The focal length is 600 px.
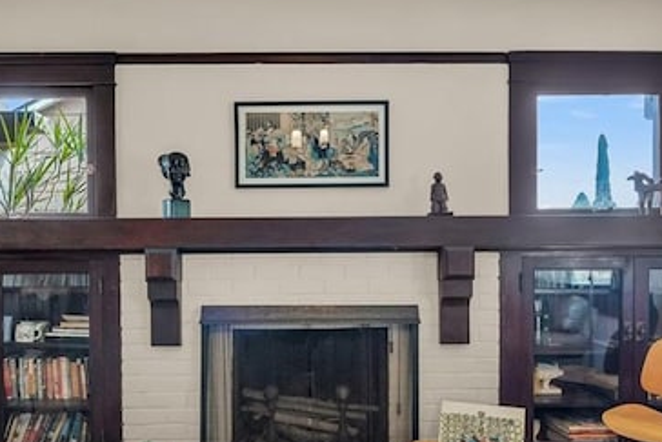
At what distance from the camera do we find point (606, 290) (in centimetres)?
299

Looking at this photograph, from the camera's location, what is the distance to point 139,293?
2.88 meters

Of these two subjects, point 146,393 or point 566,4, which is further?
point 566,4

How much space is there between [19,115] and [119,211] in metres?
0.77

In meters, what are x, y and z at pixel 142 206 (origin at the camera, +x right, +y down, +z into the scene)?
(-1.01, -0.07, 3.20)

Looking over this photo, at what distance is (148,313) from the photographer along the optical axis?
2.87 m

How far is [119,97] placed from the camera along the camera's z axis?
3231 mm

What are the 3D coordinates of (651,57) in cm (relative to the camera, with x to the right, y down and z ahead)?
(169, -85, 335)

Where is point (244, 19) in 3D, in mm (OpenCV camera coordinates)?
(-463, -1058, 3288)

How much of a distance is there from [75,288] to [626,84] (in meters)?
3.04

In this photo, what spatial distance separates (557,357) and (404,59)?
172 cm

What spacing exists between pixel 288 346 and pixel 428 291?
73 cm

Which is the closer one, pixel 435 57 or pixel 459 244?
pixel 459 244

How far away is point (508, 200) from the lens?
328 cm

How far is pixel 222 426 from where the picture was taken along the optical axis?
2.82m

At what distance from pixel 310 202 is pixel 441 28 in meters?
1.15

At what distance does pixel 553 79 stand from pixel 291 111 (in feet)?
4.58

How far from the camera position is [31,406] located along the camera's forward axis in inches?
112

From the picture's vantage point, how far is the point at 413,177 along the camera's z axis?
3.27 m

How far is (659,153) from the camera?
11.0 feet
